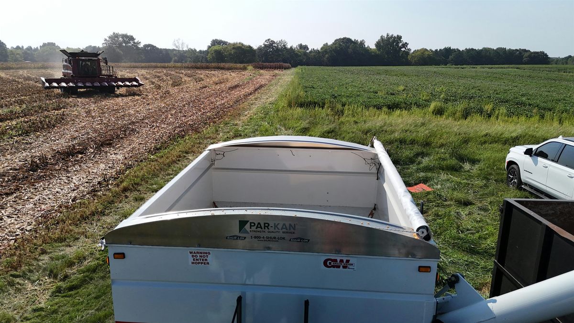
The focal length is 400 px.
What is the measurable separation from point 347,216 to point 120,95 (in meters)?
24.7

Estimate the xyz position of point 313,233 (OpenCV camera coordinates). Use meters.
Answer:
(0.18, 0.50, 2.80)

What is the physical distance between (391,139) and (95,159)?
27.8 feet

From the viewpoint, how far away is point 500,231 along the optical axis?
3641mm

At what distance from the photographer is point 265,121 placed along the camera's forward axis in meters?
15.8

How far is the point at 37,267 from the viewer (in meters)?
5.47

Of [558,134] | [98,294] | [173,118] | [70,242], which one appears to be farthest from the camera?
[173,118]

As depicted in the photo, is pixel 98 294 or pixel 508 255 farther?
pixel 98 294

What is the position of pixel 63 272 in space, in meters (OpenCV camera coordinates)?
(-2.95, 1.47, 5.32)

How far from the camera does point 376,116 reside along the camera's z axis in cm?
1644

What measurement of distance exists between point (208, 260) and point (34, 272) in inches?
149

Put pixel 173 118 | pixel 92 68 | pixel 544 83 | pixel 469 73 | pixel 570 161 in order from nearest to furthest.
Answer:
pixel 570 161 < pixel 173 118 < pixel 92 68 < pixel 544 83 < pixel 469 73

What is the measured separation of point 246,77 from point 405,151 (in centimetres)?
3262

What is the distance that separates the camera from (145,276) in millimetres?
2980

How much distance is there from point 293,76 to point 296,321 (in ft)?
136

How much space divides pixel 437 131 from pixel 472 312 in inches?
446

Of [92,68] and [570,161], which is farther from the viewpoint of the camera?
[92,68]

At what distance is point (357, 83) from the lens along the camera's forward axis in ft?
102

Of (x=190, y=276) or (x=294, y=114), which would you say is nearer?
(x=190, y=276)

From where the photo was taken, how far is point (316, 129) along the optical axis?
1370 cm

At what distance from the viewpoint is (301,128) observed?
13.8 meters

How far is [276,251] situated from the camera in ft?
9.39

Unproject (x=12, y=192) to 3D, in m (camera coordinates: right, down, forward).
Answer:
(-5.59, 0.63, 8.20)
